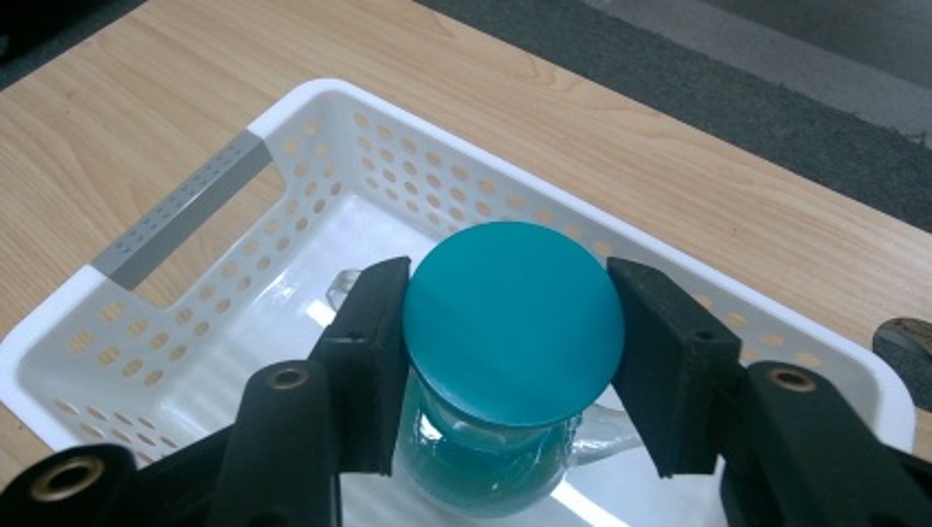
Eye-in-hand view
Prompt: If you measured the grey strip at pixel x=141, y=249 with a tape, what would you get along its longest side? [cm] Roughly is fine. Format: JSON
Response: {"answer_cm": 8}

